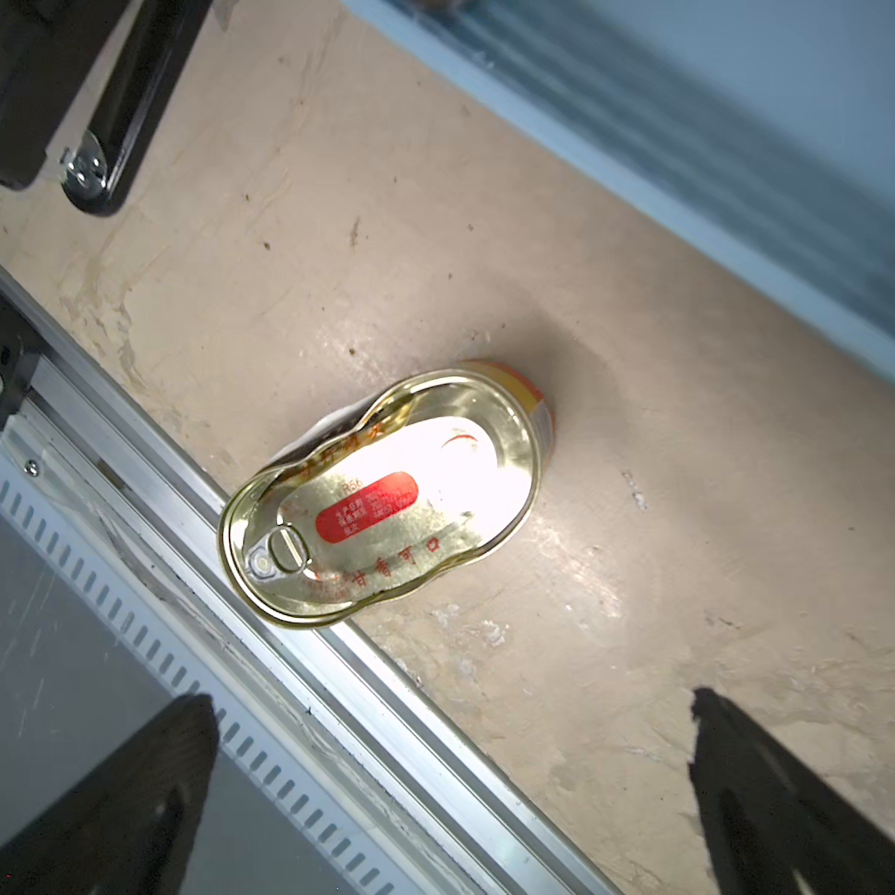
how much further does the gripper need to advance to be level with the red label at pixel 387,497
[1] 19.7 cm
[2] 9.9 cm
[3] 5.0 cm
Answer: 2
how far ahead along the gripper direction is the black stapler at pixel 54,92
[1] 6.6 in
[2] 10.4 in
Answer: 1
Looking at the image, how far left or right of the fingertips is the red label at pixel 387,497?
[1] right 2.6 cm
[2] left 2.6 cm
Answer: 2
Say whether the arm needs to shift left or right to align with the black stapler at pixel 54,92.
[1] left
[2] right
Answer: 1
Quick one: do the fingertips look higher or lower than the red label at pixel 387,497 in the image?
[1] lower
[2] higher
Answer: 1
